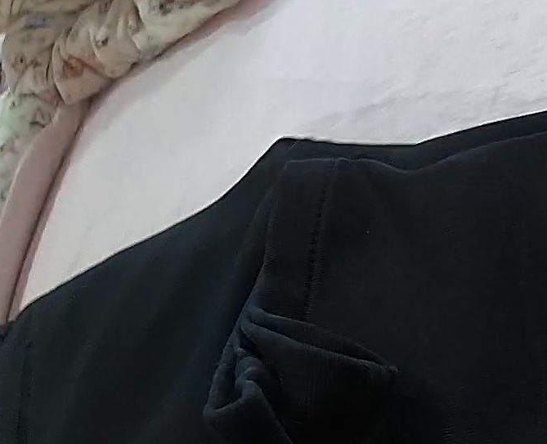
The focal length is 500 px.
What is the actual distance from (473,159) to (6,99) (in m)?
0.70

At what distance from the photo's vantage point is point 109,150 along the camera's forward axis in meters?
0.53

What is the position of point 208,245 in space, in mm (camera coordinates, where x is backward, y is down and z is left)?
(-245, 11, 32)

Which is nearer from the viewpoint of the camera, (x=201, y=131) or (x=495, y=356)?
(x=495, y=356)

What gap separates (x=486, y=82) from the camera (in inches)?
8.85

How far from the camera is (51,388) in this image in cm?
28.4

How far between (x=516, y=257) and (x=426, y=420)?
5.9 centimetres

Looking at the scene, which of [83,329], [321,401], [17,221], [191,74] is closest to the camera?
[321,401]

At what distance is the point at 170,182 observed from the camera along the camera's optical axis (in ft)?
1.26

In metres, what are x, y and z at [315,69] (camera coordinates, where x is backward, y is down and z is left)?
(-0.330, -0.104, -0.026)

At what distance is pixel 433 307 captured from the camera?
151 millimetres

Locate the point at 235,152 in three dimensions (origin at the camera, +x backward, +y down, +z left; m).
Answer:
(-0.342, -0.048, 0.026)

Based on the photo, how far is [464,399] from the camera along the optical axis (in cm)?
13.3

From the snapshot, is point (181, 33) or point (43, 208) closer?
point (181, 33)

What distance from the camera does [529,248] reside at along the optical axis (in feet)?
0.48

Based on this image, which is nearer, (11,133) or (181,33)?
(181,33)

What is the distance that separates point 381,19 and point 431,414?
0.26 metres

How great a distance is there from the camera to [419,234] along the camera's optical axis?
0.17m

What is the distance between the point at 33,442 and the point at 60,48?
50.4 centimetres

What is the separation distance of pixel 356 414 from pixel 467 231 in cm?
7.9

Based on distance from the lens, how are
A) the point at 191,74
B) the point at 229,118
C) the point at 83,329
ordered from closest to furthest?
1. the point at 83,329
2. the point at 229,118
3. the point at 191,74

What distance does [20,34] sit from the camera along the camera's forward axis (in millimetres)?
588

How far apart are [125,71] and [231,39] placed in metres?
0.22
